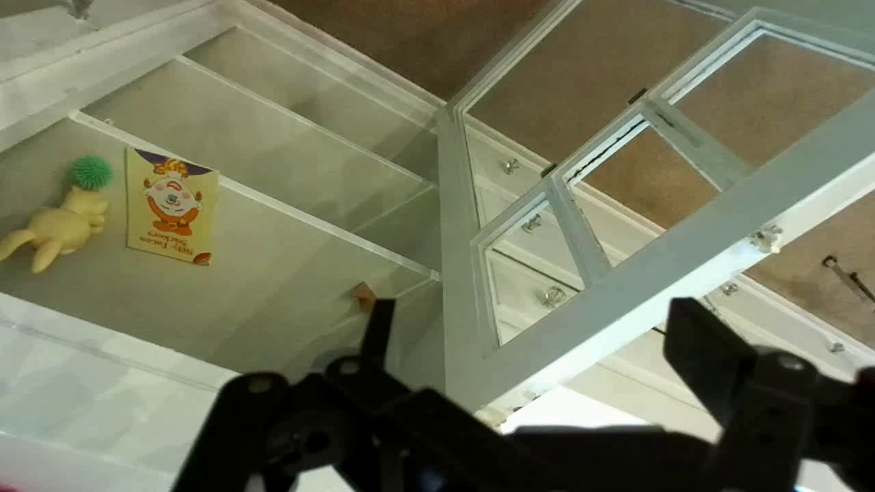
Work out how far the card is from the camera's viewpoint.
A. 117cm
B. 63cm
Answer: B. 63cm
Work out how far the small spiky green ball is from the camera's viewpoint.
A. 110cm
B. 59cm
Answer: B. 59cm
What's the actual width across the card?
A. 16cm
B. 11cm
Answer: B. 11cm
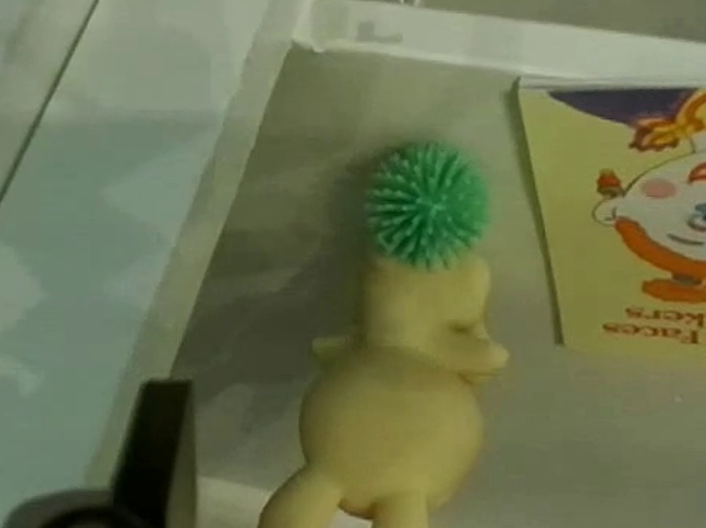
Work out how far the green toy is from the camera's viewpoint.
A. 33cm
B. 19cm
C. 57cm
Answer: A. 33cm
What's the actual width across the green toy?
A. 4cm
B. 7cm
Answer: A. 4cm
